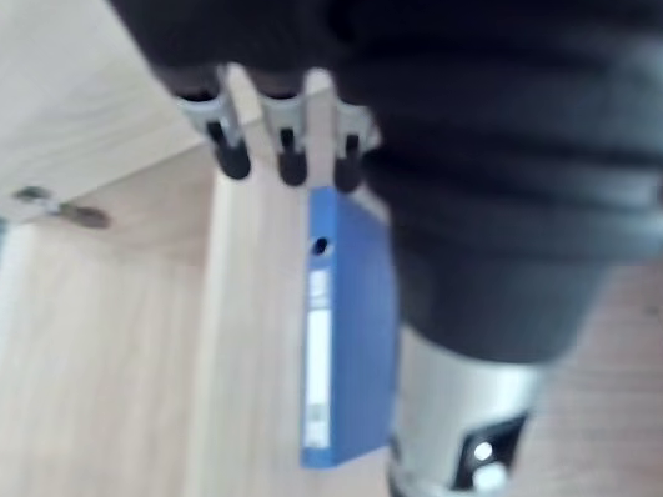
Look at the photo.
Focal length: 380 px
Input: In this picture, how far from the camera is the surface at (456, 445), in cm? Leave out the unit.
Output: 7.8
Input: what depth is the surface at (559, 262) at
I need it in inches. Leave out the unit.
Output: 2.2
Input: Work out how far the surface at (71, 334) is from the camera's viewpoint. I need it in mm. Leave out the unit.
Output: 558
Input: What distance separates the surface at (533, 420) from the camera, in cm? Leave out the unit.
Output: 45.5
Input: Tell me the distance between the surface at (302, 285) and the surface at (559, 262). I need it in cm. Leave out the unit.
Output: 36.0
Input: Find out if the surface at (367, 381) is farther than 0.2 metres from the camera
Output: yes
